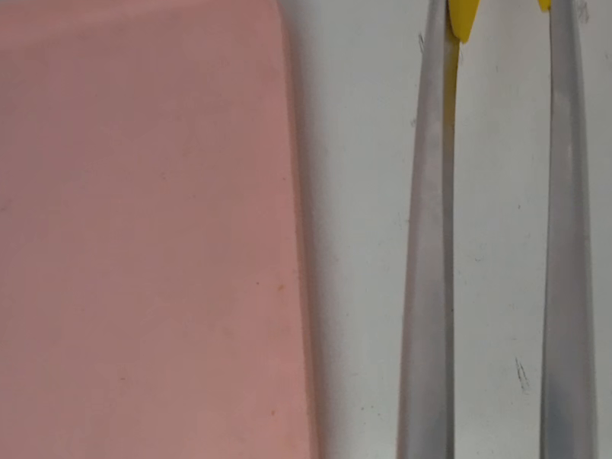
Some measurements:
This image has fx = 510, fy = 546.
The camera sees the flat pink tray @ column 13, row 328 at a depth of 24.3 cm.
From the lens, the spot at column 232, row 339 is about 20.6 cm away.
The camera sees the spot at column 369, row 395 at a depth of 18.2 cm.
As for the spot at column 36, row 259 and the spot at column 216, row 371, the farther away is the spot at column 36, row 259.
